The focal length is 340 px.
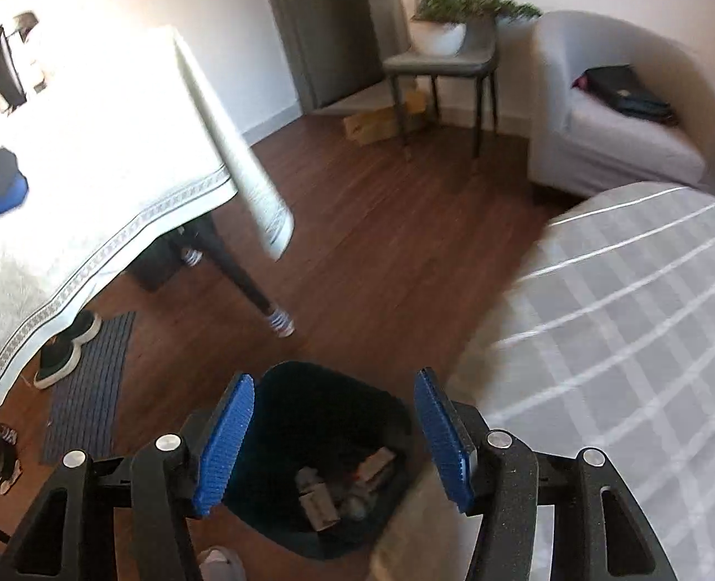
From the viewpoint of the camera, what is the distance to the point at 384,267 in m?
0.947

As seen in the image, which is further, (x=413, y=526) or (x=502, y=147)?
(x=502, y=147)

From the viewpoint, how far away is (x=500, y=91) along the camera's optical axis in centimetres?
126.4

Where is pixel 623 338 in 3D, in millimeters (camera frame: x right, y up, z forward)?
(139, -25, 136)

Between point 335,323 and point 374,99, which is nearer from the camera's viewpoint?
point 335,323

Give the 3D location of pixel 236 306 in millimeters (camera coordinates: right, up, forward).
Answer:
(-351, -46, 943)

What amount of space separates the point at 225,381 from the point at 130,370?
35.8 centimetres

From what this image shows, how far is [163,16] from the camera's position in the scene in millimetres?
1084

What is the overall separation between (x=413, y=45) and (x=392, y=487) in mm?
1452

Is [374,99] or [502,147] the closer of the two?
[502,147]

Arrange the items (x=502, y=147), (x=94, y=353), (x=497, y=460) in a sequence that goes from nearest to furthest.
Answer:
1. (x=497, y=460)
2. (x=94, y=353)
3. (x=502, y=147)

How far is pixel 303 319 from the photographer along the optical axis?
871 mm

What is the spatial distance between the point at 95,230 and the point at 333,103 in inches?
88.02

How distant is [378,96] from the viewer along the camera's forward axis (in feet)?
6.822

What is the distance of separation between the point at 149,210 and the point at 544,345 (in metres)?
0.488

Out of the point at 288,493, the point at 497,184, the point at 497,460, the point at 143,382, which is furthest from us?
the point at 497,184

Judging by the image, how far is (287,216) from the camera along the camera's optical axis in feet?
1.847

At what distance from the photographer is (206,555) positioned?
1.502ft

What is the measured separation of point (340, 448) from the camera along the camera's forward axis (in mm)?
602

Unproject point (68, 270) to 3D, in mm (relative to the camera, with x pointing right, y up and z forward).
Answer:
(-377, 26, 327)

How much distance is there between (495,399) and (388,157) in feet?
4.635

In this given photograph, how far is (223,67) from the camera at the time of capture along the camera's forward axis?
4.962 feet

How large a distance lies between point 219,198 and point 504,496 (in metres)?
0.494
